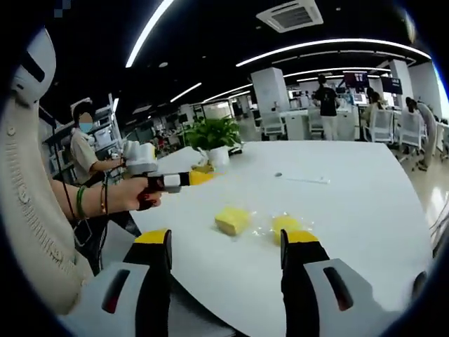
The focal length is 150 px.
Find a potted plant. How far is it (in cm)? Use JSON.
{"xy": [211, 136], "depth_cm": 86.6}
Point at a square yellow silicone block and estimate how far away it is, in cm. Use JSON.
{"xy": [231, 220], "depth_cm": 41.7}
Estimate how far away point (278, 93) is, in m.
4.902
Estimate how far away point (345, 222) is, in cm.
29.6
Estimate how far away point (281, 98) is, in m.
5.013
